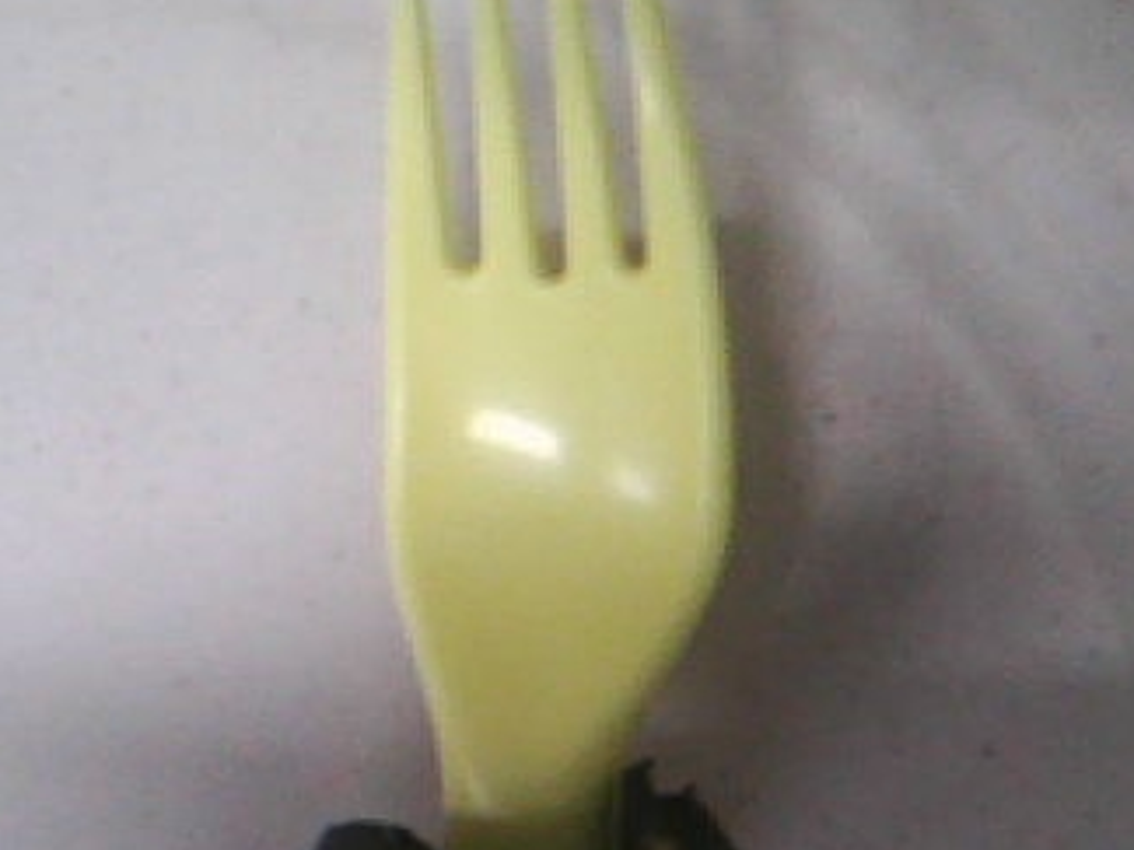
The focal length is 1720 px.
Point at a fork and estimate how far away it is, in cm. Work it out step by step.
Location: (558, 435)
Endpoints: (411, 633), (691, 633)
Size in pixels = 691 − 411 = 280 px
Real size ≈ 1.9 cm
Depth = focal length × real size ÷ size in pixels = 1720 × 1.9 ÷ 280 = 11.7 cm
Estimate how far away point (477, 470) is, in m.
0.12
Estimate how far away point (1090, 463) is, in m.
0.13
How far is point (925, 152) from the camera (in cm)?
12.8
